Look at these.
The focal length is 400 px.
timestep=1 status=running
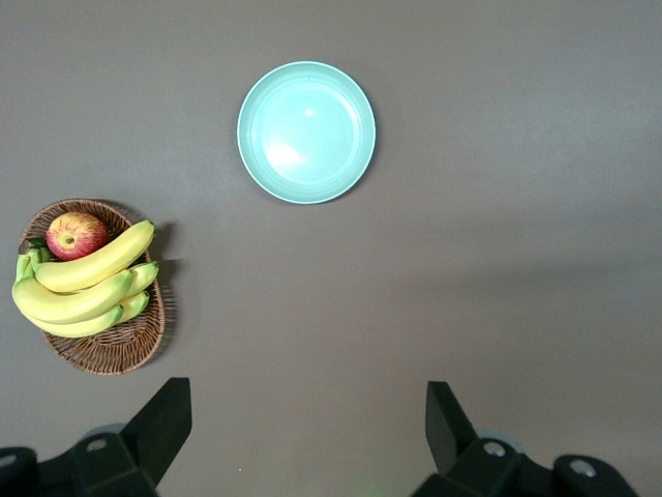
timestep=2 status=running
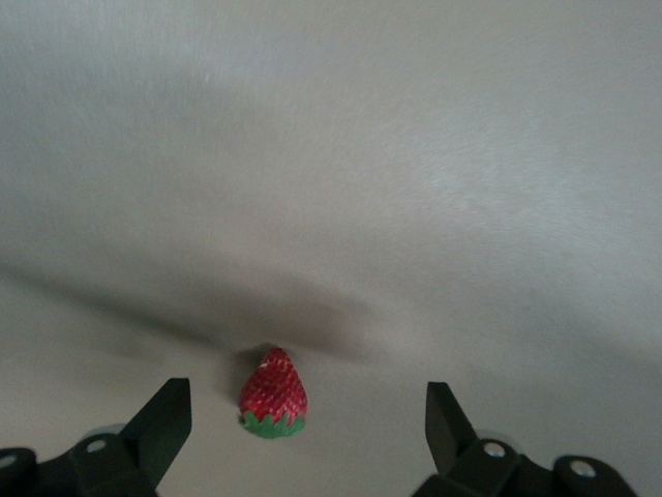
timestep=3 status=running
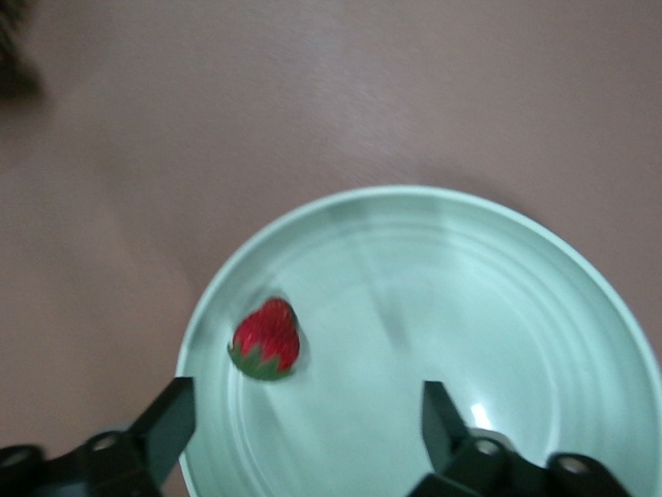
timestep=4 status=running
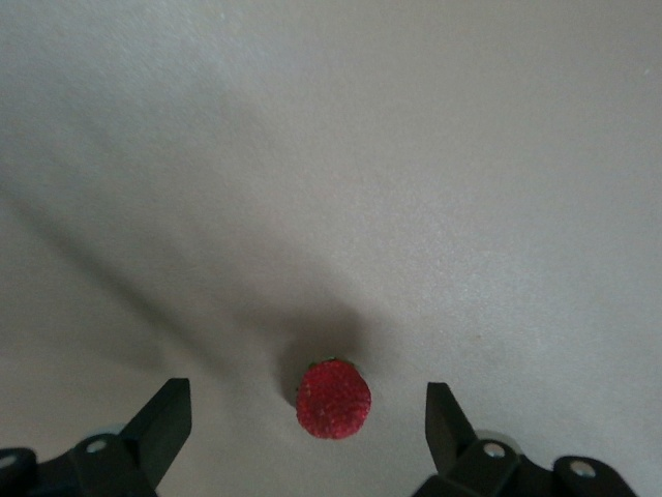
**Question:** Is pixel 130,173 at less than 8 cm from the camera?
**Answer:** No.

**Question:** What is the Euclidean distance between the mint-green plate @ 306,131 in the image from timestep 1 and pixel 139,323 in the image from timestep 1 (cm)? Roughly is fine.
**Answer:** 40 cm.

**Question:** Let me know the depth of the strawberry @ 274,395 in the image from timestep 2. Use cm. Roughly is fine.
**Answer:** 16 cm.

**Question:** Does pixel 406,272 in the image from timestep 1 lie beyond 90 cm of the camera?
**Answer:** No.

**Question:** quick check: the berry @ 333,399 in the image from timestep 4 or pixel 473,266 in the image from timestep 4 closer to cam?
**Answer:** The berry @ 333,399 in the image from timestep 4.

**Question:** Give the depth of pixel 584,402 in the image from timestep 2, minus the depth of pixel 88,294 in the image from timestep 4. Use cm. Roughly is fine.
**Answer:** 4 cm.

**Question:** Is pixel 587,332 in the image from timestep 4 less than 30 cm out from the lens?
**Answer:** Yes.

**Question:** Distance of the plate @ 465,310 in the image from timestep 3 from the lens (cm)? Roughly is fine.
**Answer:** 18 cm.

